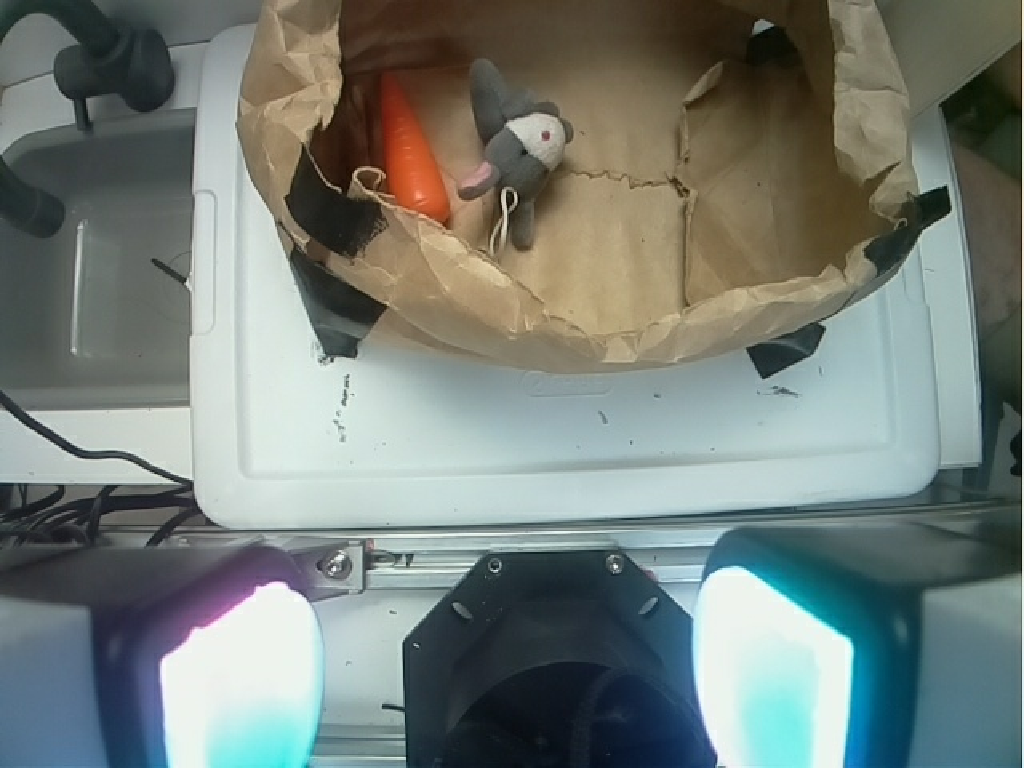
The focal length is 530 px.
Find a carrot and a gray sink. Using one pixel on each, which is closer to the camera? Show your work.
Carrot: at (412, 148), depth ≈ 27.2 cm
Gray sink: at (98, 272), depth ≈ 36.4 cm
Comparison: 27.2 < 36.4
Answer: carrot
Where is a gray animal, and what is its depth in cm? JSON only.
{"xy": [519, 133], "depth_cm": 24.6}
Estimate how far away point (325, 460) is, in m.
0.287
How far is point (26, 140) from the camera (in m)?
0.313
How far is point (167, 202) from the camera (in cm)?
35.8
